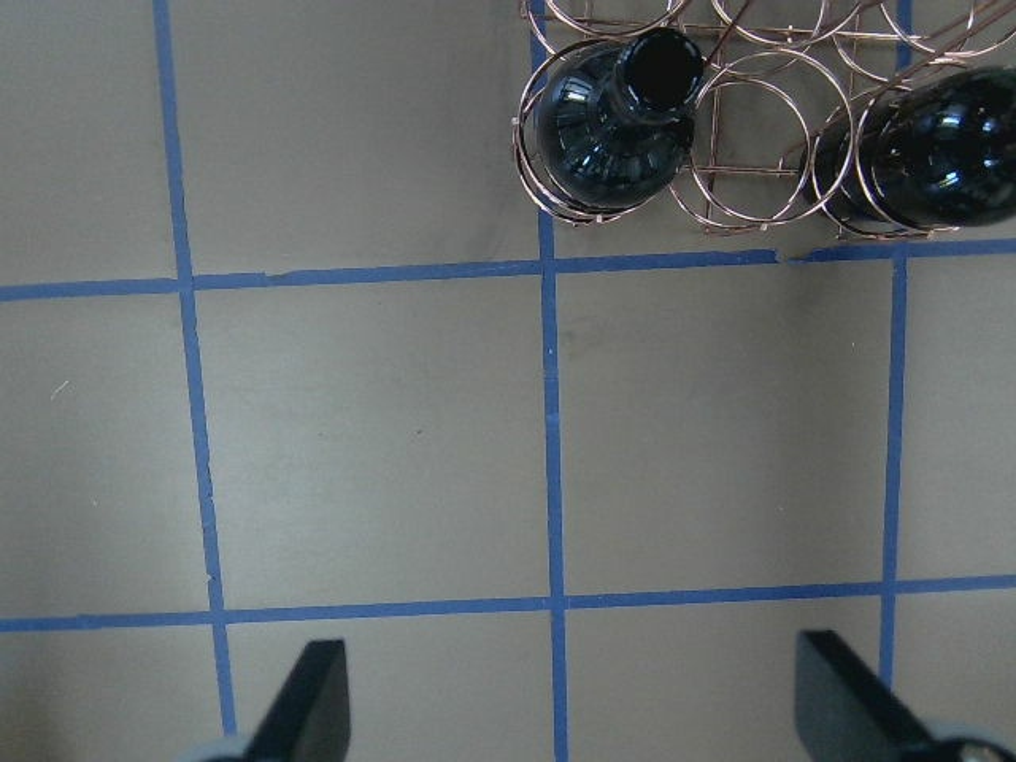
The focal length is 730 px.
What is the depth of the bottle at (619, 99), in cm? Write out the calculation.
Real span ≈ 7.0 cm
Endpoints: (605, 41), (643, 200)
Span in the image = √((643 − 605)² + (200 − 41)²) = 163 px
Depth = focal length × real span ÷ span in the image = 730 × 7.0 ÷ 163 = 31.3 cm
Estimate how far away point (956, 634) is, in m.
0.529
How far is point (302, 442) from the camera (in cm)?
50.8
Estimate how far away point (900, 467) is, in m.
0.512
